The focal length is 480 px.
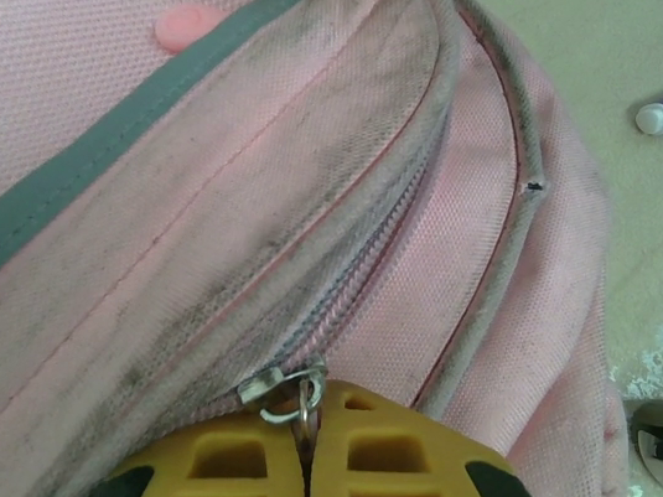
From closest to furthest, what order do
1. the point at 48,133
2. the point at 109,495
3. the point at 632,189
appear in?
the point at 109,495, the point at 48,133, the point at 632,189

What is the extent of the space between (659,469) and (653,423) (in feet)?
0.051

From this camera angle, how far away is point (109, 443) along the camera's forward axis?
6.7cm

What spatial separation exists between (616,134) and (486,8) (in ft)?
0.303

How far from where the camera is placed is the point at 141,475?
62 mm

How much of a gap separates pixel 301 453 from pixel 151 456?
2.1cm

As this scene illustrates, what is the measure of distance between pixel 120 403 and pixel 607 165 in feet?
0.774

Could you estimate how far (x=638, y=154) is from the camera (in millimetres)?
234

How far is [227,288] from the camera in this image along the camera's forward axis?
0.076m

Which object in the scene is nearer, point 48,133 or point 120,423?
point 120,423

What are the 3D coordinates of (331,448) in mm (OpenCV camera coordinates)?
(0, 28, 69)

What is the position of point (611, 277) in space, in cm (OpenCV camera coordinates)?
(12.1, 1.2, 21.6)

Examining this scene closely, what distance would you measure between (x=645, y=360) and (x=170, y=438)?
20.4 cm

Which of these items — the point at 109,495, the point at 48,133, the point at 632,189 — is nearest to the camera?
the point at 109,495

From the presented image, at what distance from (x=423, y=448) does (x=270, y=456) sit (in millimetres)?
21

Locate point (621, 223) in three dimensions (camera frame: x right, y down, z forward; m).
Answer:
(0.130, -0.011, 0.223)

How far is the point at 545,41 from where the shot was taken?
0.250 meters

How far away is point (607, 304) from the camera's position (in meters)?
0.212

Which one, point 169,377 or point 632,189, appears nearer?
point 169,377

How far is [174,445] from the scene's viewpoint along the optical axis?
0.069 meters

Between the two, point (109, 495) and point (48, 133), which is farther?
point (48, 133)

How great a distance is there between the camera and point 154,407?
0.226 ft

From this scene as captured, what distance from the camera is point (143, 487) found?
0.060 m
